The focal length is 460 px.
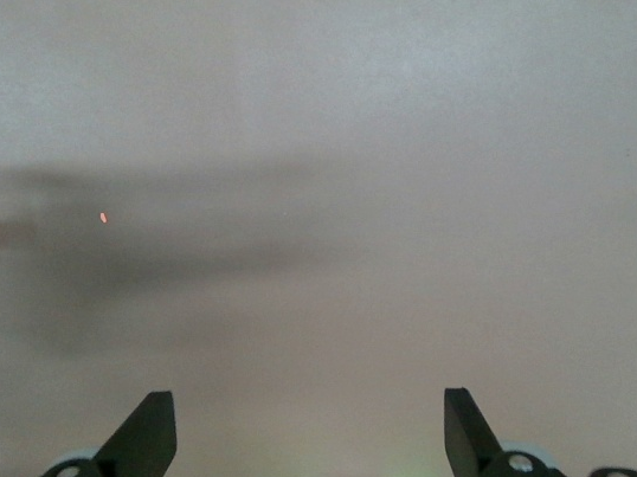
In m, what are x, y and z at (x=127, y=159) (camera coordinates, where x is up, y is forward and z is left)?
(0.100, 0.581, 0.239)

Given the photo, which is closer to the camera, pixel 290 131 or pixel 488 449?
pixel 488 449

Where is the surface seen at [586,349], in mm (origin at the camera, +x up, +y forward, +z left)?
(-157, 627, -378)

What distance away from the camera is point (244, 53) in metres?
0.54

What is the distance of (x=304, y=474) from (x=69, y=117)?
0.60 metres

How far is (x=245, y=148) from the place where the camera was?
22.43 inches

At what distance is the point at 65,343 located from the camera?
2.175 ft

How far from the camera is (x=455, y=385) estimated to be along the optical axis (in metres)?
0.65

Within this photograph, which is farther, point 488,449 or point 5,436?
point 5,436

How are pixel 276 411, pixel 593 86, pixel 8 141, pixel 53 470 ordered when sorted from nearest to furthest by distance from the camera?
pixel 53 470 → pixel 593 86 → pixel 8 141 → pixel 276 411

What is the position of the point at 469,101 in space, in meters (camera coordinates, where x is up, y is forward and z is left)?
(0.165, 0.539, -0.182)

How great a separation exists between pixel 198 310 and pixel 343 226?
9.15 inches

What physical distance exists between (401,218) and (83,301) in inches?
17.59

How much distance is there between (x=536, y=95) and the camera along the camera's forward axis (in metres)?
0.53

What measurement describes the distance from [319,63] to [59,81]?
1.026 feet

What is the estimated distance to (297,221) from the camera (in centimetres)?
59.4

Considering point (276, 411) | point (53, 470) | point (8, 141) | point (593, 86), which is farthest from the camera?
point (276, 411)

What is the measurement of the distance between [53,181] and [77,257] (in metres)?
0.10

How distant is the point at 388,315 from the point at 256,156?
27.5 cm

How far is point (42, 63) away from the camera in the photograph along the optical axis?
21.76 inches

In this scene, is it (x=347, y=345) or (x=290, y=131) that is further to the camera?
(x=347, y=345)

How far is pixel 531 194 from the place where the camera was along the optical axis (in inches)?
22.35

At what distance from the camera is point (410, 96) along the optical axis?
541mm
